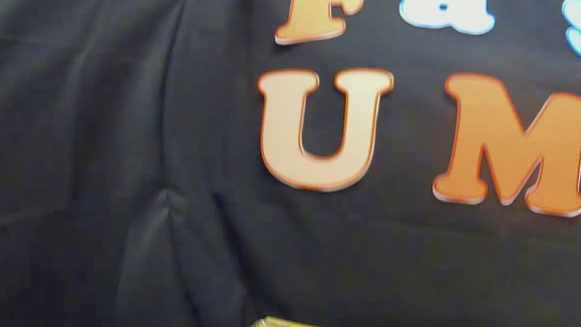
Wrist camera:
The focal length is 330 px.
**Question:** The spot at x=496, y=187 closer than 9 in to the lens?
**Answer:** nope

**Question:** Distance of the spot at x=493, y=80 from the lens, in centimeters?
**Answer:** It's roughly 50.1 cm from the lens.

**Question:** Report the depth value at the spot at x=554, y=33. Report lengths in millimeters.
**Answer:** Somewhere near 441 mm.

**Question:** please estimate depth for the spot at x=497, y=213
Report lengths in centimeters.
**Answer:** Depth: 52.2 cm.

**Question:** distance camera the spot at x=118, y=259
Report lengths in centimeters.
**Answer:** About 63.5 cm from the camera.

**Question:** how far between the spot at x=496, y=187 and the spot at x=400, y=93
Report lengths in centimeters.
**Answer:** I get 27.9 cm.

